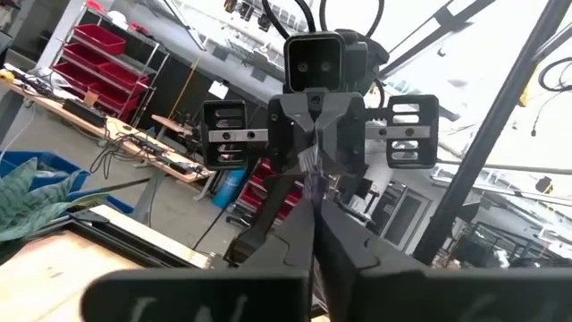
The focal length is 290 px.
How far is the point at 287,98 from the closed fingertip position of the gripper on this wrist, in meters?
0.127

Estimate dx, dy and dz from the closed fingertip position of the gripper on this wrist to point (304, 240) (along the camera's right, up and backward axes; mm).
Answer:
(-6, 0, 37)

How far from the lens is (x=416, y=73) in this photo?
3735mm

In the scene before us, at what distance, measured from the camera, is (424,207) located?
4533 mm

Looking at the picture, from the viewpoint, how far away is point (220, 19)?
4.382 meters

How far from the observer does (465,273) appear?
0.115 ft

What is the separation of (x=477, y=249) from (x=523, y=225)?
728 millimetres

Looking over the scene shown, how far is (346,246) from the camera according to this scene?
6.9 cm

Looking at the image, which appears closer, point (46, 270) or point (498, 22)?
point (46, 270)

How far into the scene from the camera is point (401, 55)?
8.163ft

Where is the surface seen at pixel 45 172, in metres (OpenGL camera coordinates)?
(-1.884, -0.065, -2.218)

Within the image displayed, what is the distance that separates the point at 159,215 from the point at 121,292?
10.696 ft

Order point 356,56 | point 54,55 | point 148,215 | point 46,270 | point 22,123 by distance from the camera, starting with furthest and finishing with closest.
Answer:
1. point 54,55
2. point 22,123
3. point 148,215
4. point 46,270
5. point 356,56

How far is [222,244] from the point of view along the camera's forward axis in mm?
3143

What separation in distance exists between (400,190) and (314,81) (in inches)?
181.56

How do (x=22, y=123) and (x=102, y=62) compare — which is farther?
(x=102, y=62)

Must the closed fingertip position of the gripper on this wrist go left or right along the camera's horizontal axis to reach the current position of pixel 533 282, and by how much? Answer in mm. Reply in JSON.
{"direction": "right", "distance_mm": 19}

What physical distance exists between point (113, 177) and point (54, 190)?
3.181m

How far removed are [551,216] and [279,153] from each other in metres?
5.466

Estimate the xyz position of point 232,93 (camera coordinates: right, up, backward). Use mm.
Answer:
(-885, 1119, -4614)

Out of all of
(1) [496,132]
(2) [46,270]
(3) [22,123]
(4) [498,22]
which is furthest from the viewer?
(4) [498,22]

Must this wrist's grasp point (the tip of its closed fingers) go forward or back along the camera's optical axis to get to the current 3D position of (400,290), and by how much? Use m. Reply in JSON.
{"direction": "back", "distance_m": 0.068}

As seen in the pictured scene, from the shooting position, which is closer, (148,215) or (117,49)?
(148,215)

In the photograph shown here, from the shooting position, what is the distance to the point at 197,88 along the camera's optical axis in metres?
4.529

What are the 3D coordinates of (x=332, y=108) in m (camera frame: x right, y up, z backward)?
(0.031, 0.038, -0.200)

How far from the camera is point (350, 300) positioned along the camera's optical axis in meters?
0.064

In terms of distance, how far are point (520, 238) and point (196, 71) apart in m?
5.485
